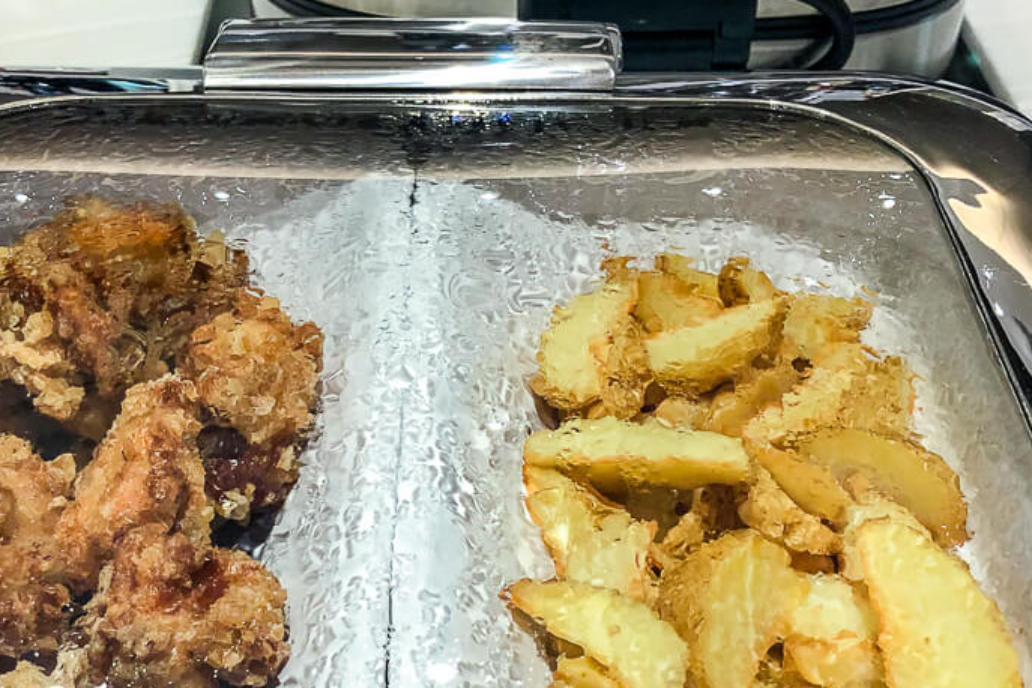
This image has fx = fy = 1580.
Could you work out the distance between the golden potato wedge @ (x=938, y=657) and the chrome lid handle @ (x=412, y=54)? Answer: Somewhere around 260 mm.
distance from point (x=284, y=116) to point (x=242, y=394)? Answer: Straight line: 111 mm.
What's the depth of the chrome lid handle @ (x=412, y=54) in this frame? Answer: Around 523 mm.
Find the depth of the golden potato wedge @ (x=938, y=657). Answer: Around 404 mm.
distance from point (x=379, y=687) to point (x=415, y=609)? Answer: Just about 28 mm.
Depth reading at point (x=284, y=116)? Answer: Looks like 525 mm.
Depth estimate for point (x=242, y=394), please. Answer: Around 471 mm.
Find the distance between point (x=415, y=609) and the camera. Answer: Somewhere near 440 mm.
